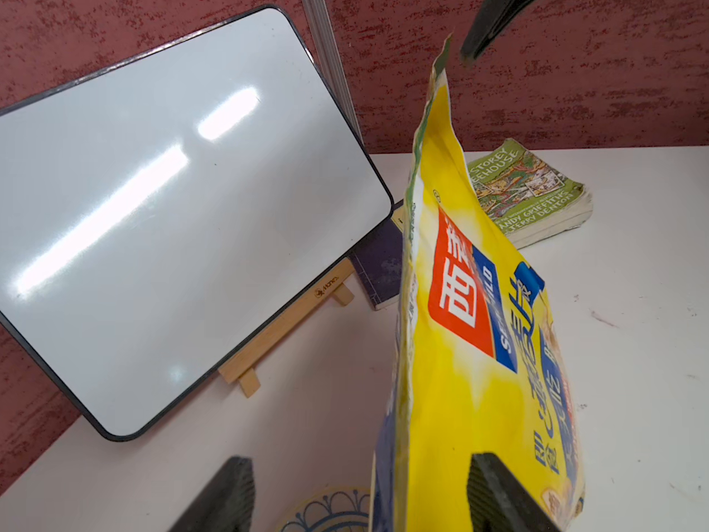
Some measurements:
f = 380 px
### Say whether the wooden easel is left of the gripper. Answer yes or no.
yes

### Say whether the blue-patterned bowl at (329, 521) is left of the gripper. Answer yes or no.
yes

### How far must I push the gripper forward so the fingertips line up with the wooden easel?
0.244 m

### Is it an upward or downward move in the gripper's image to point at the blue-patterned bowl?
down

